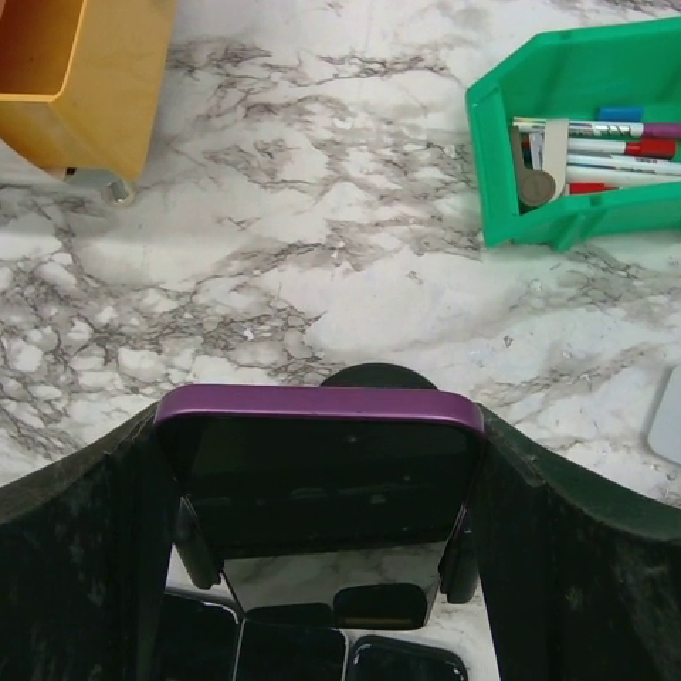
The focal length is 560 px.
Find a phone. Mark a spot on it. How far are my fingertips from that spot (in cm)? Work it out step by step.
Where the fingertips would meet: pixel (321, 417), depth: about 14.9 cm
Phone: pixel (315, 488), depth: about 13.3 cm
Forward = object depth - fingertip depth = 13.3 - 14.9 = -1.6 cm
Right of the fingertips: about -0.1 cm
Down from the fingertips: about 1.5 cm
Distance = sqrt(forward^2 + right^2 + down^2) = sqrt((-1.6)^2 + (-0.1)^2 + 1.5^2) = 2.2 cm
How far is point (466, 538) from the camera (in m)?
0.150
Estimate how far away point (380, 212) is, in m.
0.417
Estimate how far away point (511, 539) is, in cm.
10.1
